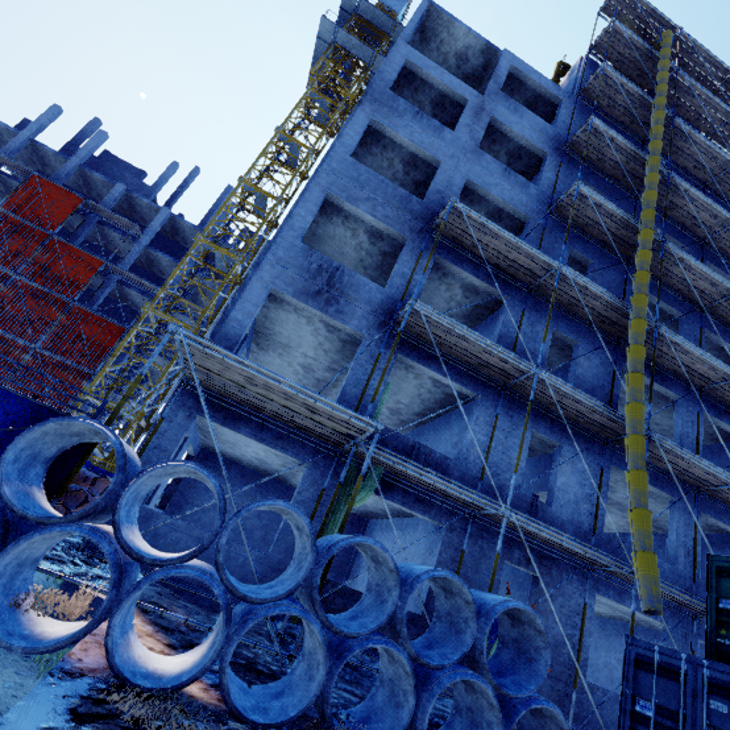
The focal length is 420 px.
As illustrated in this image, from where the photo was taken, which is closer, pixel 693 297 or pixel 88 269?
pixel 693 297

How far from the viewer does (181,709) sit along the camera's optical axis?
13.5ft

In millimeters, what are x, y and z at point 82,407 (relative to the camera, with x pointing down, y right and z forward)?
(3132, -20130, 30649)

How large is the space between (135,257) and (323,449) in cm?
3320

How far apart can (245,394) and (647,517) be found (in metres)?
9.47

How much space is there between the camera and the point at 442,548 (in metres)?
10.7

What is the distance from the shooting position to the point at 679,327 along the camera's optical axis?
57.0 ft

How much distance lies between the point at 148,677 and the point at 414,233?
12934 mm

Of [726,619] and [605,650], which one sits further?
[605,650]

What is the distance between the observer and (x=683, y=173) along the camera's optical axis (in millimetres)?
20768

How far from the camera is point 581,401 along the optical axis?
12.0 meters

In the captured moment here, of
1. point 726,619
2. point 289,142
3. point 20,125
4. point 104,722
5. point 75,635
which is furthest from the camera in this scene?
point 20,125

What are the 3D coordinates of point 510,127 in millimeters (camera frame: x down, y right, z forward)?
(-9828, 6067, 17782)

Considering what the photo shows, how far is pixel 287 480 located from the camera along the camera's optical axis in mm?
16757

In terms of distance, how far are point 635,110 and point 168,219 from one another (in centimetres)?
3592

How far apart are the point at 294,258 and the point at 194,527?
24.6 feet

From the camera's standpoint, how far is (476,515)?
11.0m

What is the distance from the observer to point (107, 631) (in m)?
4.36

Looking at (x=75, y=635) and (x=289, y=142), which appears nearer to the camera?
(x=75, y=635)

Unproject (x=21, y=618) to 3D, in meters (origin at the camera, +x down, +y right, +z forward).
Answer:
(2.78, -3.75, 4.61)

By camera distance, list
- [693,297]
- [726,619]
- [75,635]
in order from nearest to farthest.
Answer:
[75,635], [726,619], [693,297]

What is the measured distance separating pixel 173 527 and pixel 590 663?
1991 cm

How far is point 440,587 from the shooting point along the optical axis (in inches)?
256
